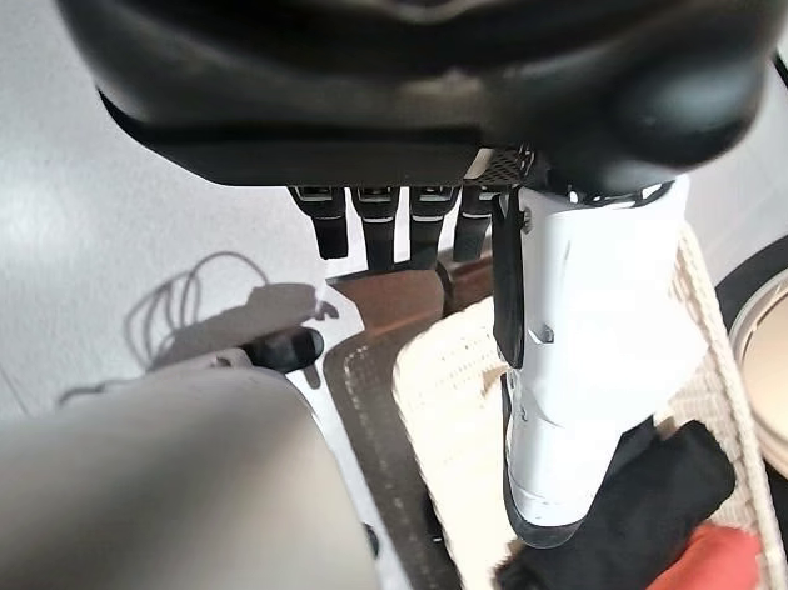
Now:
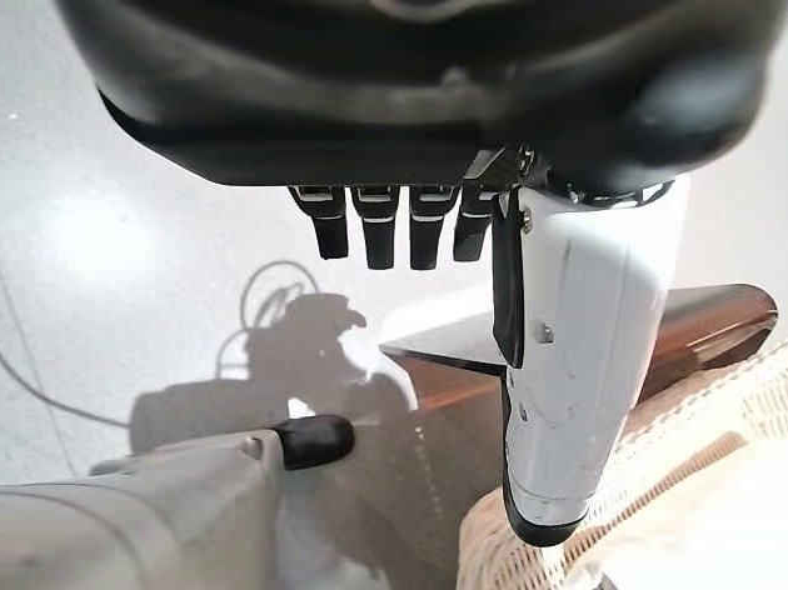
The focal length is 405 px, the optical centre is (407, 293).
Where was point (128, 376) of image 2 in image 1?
[72, 319]
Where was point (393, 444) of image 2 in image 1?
[345, 366]
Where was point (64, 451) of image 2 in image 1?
[14, 395]
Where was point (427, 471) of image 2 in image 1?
[378, 389]
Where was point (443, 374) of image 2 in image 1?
[387, 300]
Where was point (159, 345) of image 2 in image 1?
[101, 286]
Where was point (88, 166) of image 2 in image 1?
out of view
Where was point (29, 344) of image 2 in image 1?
out of view
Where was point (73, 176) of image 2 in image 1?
out of view
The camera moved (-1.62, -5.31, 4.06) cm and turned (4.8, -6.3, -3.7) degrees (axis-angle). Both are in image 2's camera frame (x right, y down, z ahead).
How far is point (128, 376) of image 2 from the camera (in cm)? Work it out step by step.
Match in image 1: (72, 319)
Lens distortion: small
Corrected for the turn = (72, 319) rotated by (-4.8, 6.3, 3.7) degrees = (137, 331)
Shift in y = 331 - 376 = -45 px
Pixels from centre = 331 - 293 = 38 px
Depth = (focal length × move down - pixels from centre × move ahead) / shift = (405 × (-5.31) - 38 × 4.06) / (-45) = (-2150.55 - 154.28) / (-45) = -2304.83 / (-45) = 51.2 cm
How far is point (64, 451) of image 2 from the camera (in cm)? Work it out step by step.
Match in image 1: (14, 395)
Lens distortion: small
Corrected for the turn = (14, 395) rotated by (-4.8, 6.3, 3.7) degrees = (79, 398)
Shift in y = 398 - 451 = -53 px
Pixels from centre = 398 - 293 = 105 px
Depth = (focal length × move down - pixels from centre × move ahead) / shift = (405 × (-5.31) - 105 × 4.06) / (-53) = (-2150.55 - 426.3) / (-53) = -2576.85 / (-53) = 48.6 cm
